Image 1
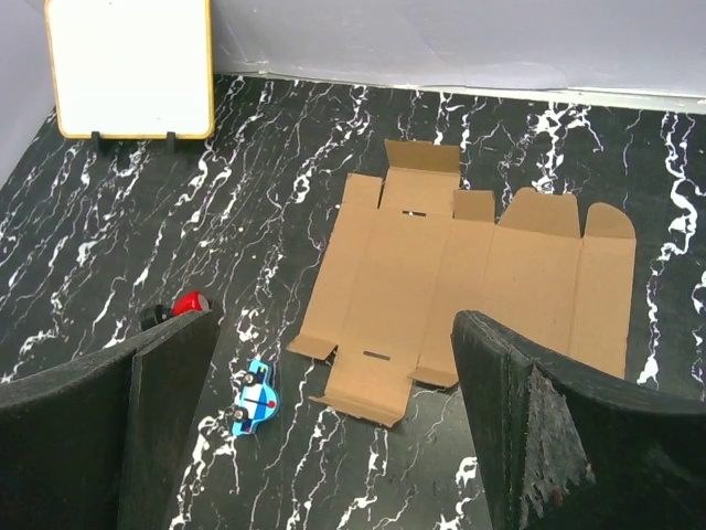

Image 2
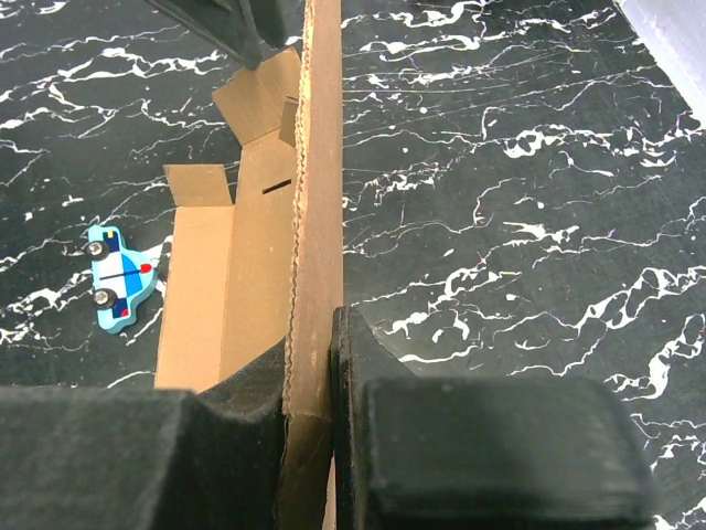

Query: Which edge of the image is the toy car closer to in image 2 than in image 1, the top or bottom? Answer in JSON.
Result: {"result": "top"}
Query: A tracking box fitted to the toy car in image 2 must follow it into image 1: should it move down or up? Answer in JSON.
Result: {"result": "down"}
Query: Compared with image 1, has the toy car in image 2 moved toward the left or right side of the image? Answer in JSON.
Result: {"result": "left"}
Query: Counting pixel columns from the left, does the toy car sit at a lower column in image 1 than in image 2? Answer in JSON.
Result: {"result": "no"}
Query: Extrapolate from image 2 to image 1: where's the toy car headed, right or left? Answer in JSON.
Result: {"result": "right"}
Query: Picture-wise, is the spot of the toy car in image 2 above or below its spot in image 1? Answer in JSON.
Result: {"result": "above"}
